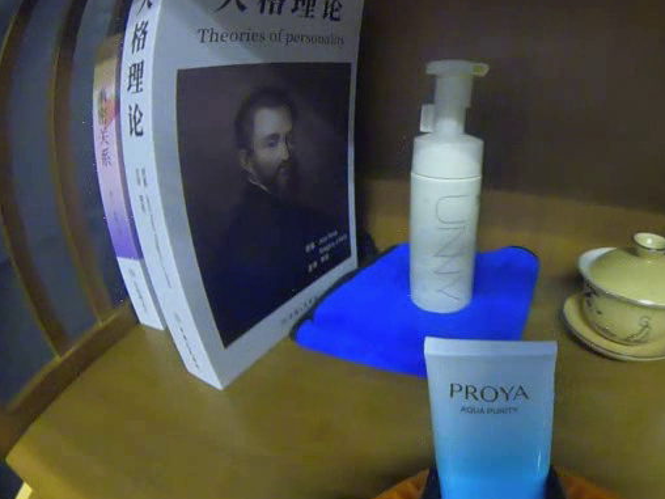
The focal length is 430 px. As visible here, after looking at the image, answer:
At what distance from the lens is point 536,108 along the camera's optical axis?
0.917 ft

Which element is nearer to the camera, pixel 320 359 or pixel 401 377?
pixel 401 377

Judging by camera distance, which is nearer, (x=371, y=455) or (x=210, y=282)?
(x=371, y=455)

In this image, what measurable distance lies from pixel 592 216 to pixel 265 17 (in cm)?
28.8

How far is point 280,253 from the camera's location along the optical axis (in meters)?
0.267

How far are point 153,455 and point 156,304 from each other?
0.131m

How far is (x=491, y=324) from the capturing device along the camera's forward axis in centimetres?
24.2

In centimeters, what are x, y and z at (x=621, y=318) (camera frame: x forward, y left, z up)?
(19.7, -15.9, -4.3)

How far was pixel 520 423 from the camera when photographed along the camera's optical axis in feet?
0.339

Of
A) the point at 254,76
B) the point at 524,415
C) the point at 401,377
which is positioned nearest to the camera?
the point at 524,415

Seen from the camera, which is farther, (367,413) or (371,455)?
(367,413)

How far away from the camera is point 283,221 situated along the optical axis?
0.263m

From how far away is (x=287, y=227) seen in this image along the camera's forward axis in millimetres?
268

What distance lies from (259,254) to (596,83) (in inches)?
10.54

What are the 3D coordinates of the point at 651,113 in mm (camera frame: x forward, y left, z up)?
(238, -220, 127)

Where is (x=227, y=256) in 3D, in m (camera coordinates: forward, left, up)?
(0.230, 0.058, -0.003)

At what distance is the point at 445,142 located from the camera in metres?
0.225

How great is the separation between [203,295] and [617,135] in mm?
304

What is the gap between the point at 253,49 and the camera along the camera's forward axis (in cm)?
19.8

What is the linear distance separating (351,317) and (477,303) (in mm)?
82

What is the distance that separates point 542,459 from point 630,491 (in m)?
0.085

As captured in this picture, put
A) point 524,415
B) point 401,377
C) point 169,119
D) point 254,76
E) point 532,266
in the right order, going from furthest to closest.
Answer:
1. point 532,266
2. point 401,377
3. point 254,76
4. point 169,119
5. point 524,415

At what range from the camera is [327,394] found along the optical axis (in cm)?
22.4
